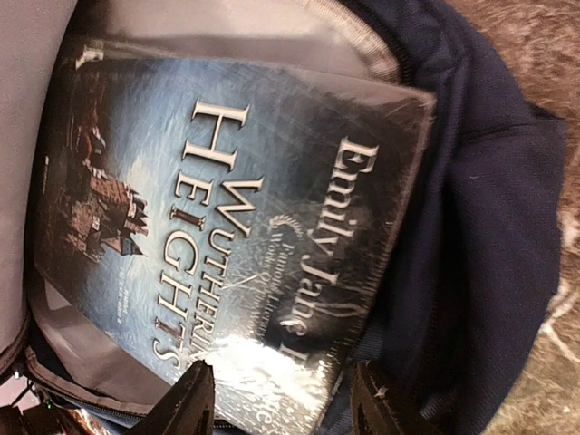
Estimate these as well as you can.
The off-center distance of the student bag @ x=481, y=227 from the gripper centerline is 5.4cm to the right.
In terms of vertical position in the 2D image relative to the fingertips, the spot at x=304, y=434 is further down.
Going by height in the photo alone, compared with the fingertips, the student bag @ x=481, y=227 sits higher.
